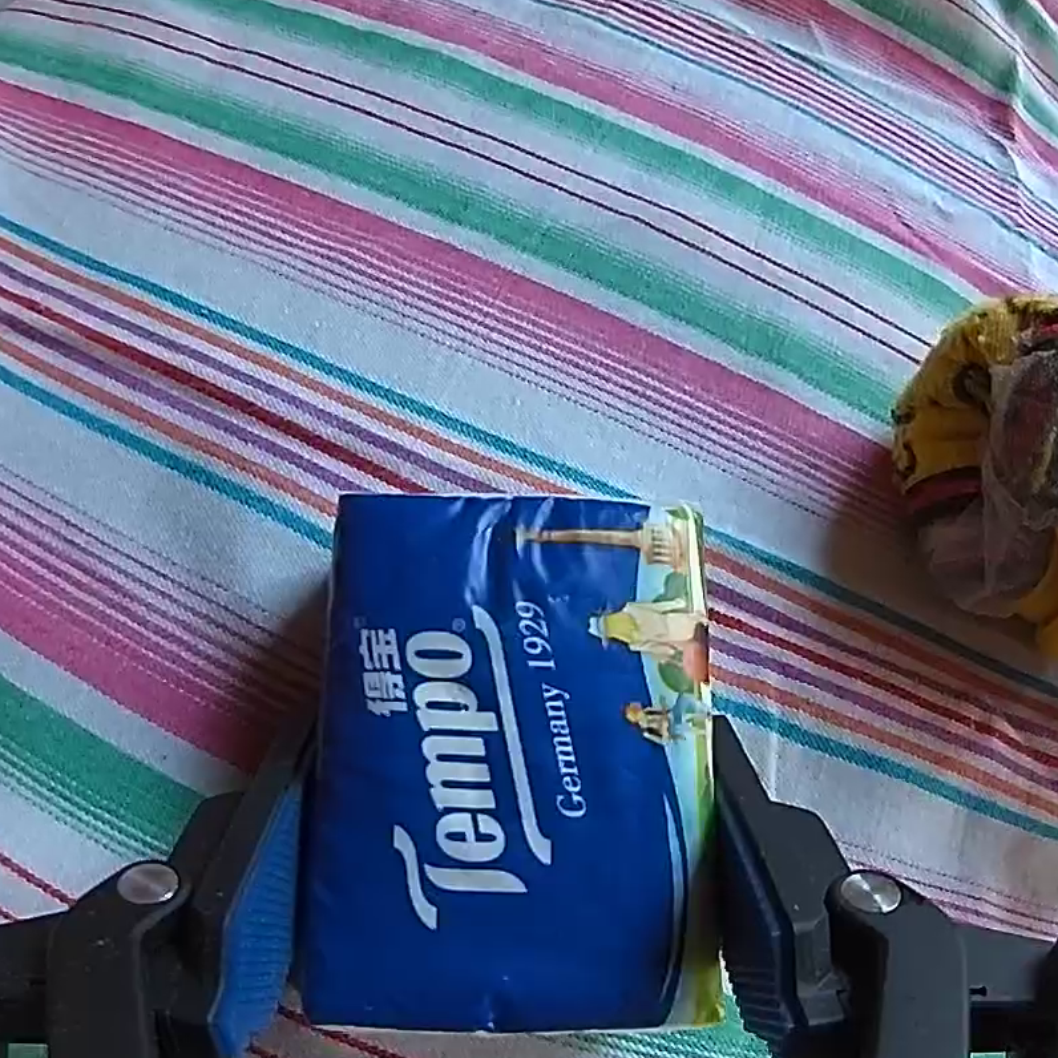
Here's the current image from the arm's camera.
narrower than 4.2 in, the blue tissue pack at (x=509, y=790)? yes
